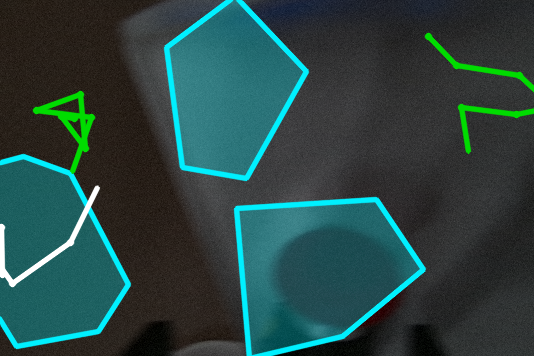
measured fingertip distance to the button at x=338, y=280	4.6 cm
